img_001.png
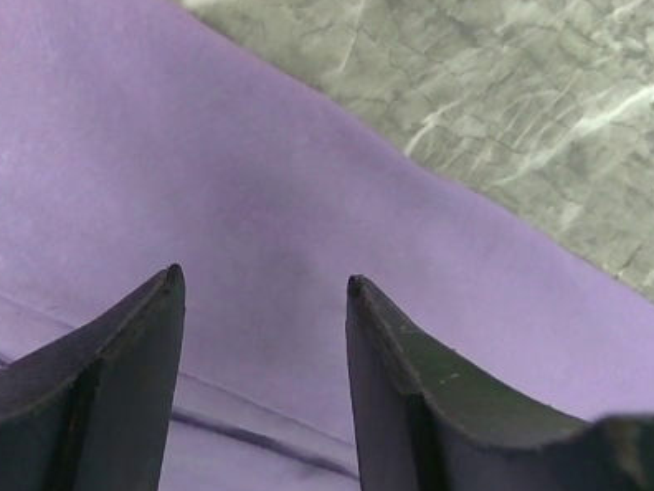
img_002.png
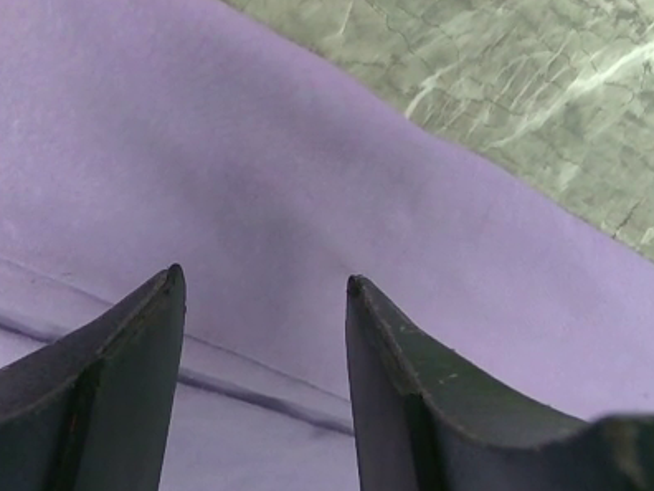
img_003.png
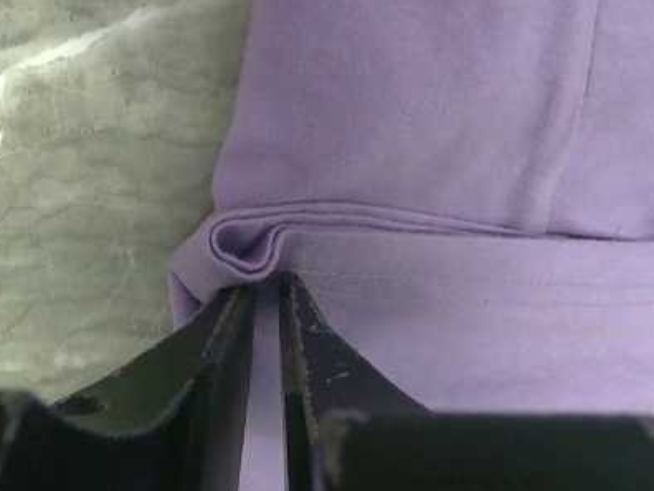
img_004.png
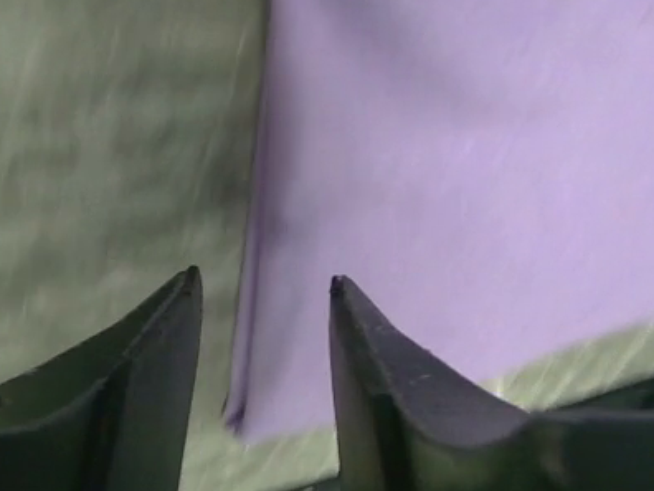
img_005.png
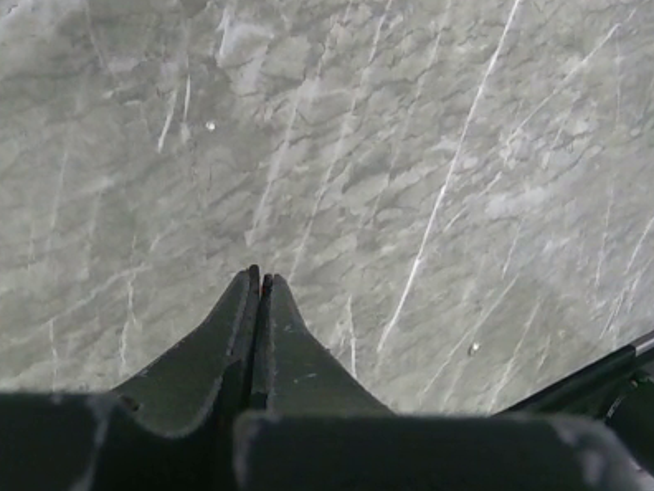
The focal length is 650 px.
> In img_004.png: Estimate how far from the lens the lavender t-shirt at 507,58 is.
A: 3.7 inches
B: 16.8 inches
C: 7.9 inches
C
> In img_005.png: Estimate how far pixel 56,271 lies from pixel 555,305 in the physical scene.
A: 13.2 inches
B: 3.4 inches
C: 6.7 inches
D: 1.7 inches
A
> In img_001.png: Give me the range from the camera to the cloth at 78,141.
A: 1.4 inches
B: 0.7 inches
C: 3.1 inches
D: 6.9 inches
D
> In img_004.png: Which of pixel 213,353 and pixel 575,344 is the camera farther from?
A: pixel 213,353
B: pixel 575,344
B
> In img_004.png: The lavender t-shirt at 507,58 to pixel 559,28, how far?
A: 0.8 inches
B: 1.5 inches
A
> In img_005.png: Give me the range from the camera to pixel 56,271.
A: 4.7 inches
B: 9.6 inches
B
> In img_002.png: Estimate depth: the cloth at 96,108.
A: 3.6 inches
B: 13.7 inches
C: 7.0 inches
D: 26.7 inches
C
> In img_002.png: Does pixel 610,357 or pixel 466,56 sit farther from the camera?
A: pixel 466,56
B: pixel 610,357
B
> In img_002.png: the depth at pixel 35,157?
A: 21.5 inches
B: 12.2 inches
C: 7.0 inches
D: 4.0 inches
C
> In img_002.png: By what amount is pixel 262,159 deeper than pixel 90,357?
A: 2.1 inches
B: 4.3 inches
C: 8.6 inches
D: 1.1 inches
B
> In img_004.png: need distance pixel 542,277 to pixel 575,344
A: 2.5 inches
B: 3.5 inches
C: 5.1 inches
B
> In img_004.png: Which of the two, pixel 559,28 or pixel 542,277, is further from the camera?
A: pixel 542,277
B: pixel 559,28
A
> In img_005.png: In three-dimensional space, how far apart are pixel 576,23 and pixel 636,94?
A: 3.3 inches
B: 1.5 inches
A
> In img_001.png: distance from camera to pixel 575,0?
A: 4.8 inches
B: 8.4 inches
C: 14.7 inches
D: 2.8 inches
B
